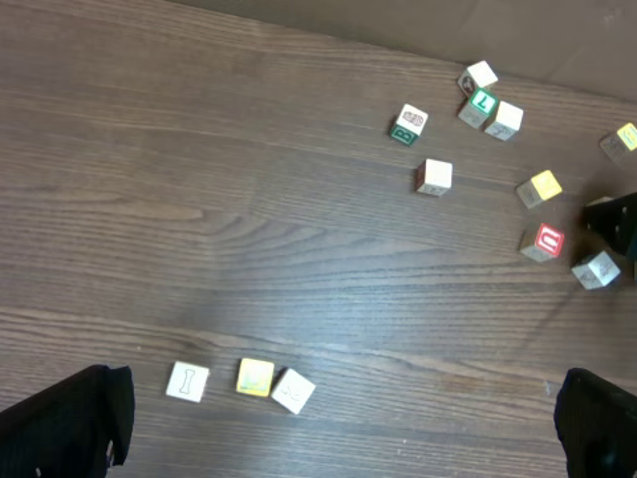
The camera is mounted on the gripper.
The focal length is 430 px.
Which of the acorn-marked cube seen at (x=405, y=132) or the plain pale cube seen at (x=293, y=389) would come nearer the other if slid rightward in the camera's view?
The plain pale cube.
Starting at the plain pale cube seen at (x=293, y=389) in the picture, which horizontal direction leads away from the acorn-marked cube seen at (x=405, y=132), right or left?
Left.
